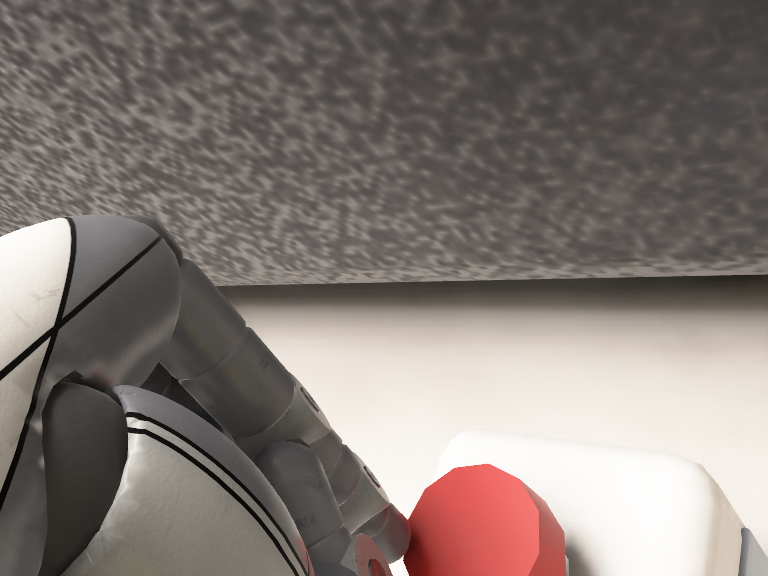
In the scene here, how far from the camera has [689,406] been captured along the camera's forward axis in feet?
1.105

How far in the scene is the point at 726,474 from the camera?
31.2cm

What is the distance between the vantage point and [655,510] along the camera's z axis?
0.634 ft

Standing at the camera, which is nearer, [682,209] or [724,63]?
[724,63]

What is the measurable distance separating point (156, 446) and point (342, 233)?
316 mm

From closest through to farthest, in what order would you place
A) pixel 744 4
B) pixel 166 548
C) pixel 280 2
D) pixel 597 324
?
pixel 166 548 → pixel 744 4 → pixel 280 2 → pixel 597 324

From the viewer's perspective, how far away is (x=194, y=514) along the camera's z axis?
83 millimetres

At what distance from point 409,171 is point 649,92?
0.114 metres

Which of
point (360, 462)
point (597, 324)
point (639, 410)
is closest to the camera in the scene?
point (360, 462)

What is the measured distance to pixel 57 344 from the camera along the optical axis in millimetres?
86

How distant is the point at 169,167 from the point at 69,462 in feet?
1.110

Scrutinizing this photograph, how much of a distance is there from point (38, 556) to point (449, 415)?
0.346 metres

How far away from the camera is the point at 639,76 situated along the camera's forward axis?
9.32 inches

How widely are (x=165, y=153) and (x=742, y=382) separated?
30.5 centimetres

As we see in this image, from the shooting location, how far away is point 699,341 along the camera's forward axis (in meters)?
0.351

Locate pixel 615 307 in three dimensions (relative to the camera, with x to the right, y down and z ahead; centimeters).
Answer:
(12.3, 1.0, 38.7)

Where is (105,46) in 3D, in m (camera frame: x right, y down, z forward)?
(-0.122, -0.106, 0.317)

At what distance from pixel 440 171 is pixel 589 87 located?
85mm

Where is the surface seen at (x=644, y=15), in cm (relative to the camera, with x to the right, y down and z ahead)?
(7.8, -8.1, 21.6)

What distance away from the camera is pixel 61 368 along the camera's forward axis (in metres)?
0.084

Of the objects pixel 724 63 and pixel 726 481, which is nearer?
pixel 724 63

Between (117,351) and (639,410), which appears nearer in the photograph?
(117,351)

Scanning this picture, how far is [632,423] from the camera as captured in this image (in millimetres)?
347
